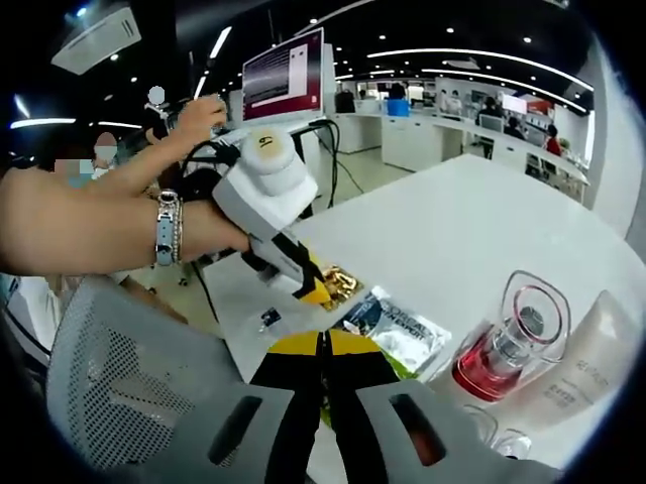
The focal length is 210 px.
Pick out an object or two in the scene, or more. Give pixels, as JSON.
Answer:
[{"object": "pale tube", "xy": [585, 363]}]

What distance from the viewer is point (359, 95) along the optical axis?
14.466 feet

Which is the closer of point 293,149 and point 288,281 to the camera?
point 293,149

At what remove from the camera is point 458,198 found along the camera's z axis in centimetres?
45.5

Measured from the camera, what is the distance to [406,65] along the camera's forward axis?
153.02 inches

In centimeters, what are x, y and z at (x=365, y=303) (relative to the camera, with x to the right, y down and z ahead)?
(5.0, 8.1, 25.2)

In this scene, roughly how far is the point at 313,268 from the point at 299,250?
0.113 feet

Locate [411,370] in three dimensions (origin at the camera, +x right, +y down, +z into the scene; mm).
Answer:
(87, 134, 171)

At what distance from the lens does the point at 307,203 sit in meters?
0.17

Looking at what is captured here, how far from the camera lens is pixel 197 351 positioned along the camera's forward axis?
0.584 ft

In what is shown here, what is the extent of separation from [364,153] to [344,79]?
101.36 inches

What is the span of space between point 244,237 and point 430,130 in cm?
268.8

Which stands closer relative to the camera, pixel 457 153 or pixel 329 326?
pixel 329 326

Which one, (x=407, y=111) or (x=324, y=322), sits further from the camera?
(x=407, y=111)

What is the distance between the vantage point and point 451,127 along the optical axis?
6.261 ft

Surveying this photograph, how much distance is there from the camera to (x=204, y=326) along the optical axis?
104.9 centimetres

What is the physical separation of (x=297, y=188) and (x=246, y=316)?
19.0cm

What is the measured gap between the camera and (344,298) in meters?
0.26
